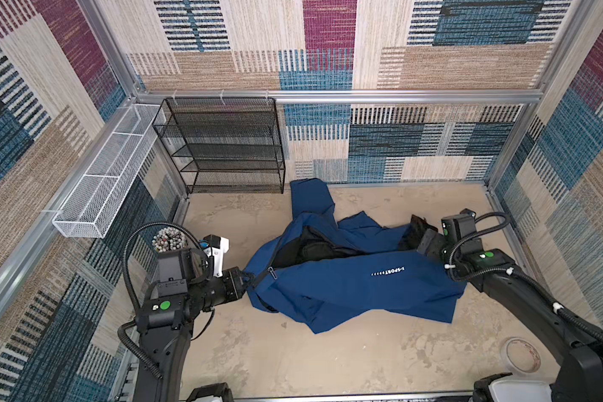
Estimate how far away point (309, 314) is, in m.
0.869
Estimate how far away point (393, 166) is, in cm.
121.0
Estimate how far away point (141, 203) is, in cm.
99.4
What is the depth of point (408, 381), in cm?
80.1
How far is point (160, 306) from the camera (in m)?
0.515
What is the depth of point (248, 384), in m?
0.803
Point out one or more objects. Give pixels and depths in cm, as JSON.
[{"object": "black wire mesh shelf", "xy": [218, 145], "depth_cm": 111.9}, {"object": "white wire mesh basket", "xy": [89, 211], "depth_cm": 71.3}]
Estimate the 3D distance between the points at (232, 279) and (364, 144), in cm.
69.7
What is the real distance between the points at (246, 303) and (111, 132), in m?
0.556
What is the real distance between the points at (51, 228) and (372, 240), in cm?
77.0
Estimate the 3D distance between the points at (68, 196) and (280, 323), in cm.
57.8
